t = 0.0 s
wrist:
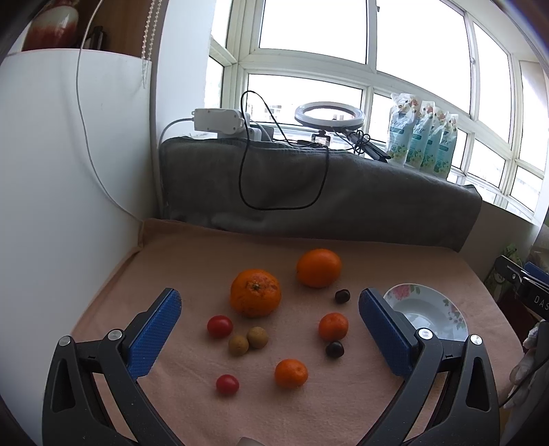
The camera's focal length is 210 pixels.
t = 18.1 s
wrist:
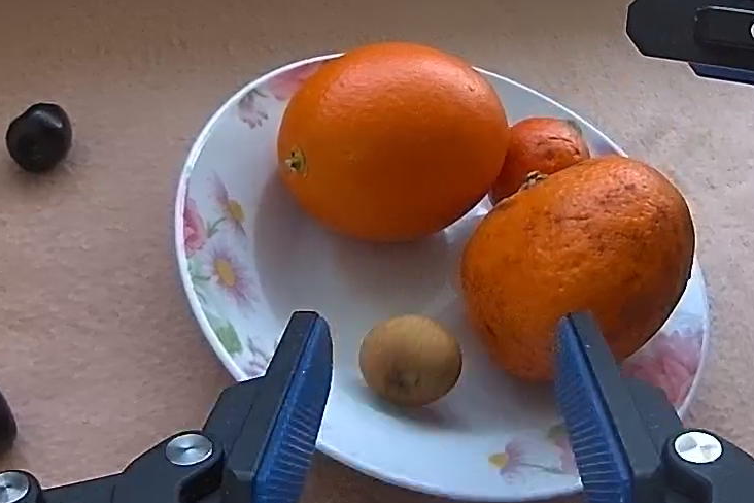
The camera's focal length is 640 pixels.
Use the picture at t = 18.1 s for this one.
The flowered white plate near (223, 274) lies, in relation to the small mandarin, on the left side of it in the image.
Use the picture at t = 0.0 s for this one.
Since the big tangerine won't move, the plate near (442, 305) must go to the left in the image to meet it.
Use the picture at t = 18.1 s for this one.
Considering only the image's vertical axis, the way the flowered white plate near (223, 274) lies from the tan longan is up.
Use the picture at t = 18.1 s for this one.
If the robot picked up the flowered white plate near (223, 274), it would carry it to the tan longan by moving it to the right in the frame.
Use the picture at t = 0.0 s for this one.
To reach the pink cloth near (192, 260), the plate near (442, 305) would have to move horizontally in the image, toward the left.
